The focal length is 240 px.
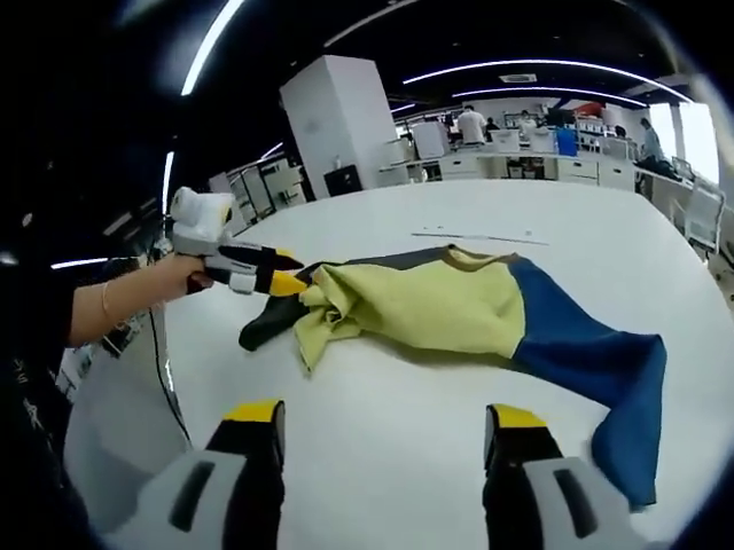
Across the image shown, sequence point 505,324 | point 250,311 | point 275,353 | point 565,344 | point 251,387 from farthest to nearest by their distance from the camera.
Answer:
point 250,311 → point 275,353 → point 251,387 → point 505,324 → point 565,344

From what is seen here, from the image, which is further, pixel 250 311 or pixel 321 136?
pixel 321 136

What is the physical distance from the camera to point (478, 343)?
0.225 metres

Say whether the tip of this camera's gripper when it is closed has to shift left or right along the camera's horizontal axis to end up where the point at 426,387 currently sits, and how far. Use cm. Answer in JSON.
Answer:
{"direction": "right", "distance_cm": 3.2}

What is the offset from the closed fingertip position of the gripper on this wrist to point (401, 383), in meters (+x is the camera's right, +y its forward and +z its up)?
(0.011, 0.097, -0.033)

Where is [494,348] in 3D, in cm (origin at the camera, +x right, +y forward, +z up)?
(11.3, 21.4, -5.5)

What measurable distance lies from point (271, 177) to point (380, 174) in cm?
396.2

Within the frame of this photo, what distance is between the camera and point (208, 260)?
0.736ft

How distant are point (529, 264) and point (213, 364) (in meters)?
0.534

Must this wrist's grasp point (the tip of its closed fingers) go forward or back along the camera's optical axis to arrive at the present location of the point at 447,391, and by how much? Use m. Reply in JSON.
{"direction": "forward", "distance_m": 0.075}

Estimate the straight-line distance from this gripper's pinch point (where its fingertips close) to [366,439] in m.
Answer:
0.094

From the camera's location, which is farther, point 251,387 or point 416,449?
point 251,387

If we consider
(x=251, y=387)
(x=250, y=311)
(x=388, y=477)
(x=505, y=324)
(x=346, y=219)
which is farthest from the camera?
(x=346, y=219)

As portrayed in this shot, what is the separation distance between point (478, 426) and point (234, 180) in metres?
6.661

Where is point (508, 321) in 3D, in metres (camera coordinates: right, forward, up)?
(0.142, 0.239, -0.031)

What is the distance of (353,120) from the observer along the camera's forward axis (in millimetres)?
2299

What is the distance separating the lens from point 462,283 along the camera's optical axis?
1.064 feet

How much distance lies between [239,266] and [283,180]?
6.255 metres

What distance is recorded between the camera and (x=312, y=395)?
0.238 m

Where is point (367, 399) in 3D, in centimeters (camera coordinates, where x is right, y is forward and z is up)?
(-1.2, 21.9, -10.3)

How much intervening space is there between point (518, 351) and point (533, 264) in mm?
181

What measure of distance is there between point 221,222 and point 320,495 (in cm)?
29.2

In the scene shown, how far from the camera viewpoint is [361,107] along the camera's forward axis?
2.320m

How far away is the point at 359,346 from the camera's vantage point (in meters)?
0.285

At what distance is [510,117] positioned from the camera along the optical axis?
394.4cm

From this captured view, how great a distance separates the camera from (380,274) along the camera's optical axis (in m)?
0.295

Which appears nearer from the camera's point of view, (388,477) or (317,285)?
(388,477)
